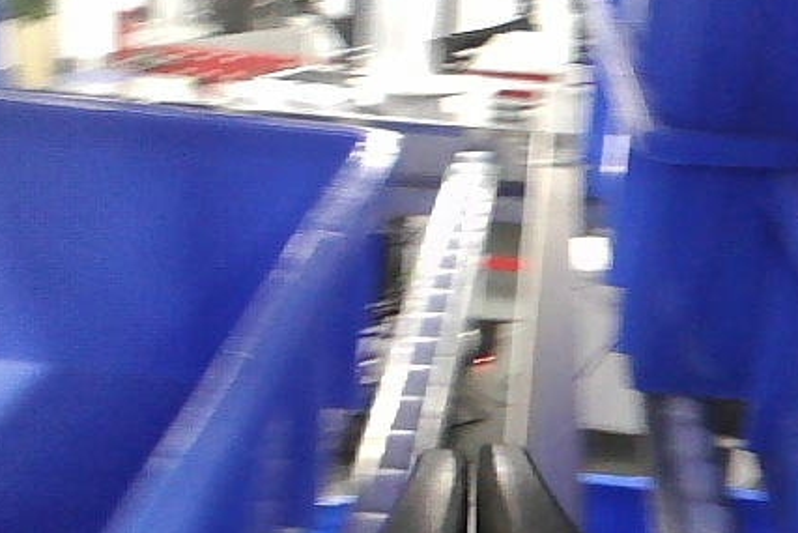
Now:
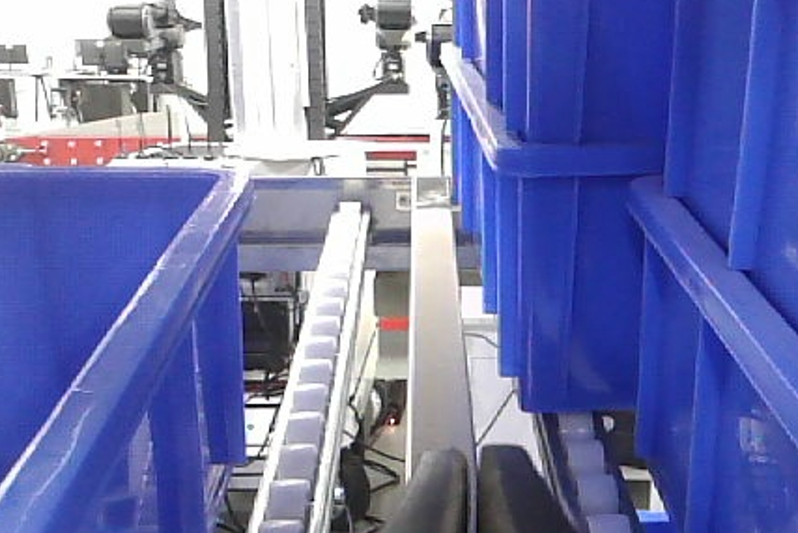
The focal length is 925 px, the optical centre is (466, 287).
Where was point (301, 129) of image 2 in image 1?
[431, 62]
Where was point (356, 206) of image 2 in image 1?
[482, 156]
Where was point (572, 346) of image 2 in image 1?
[691, 333]
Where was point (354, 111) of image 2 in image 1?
[484, 46]
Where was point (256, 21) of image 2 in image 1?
out of view
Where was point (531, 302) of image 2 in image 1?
[655, 284]
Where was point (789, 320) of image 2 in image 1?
out of view
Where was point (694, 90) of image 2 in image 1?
out of view
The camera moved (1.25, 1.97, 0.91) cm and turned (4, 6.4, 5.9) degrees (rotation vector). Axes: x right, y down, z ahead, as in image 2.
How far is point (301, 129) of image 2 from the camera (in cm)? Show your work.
Same point in image 1: (431, 62)
Lens distortion: small
Without the rotation = (431, 62) rotated by (-4, -6.4, -5.9) degrees = (308, 137)
Shift in y = 137 − 129 = 8 px, too small to triangulate
Depth ≈ 236.5 cm
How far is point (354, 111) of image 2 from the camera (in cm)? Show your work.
Same point in image 1: (484, 46)
Lens distortion: small
Without the rotation = (484, 46) rotated by (-4, -6.4, -5.9) degrees = (360, 117)
Shift in x = 360 − 354 = 6 px, too small to triangulate
Depth ≈ 239.0 cm
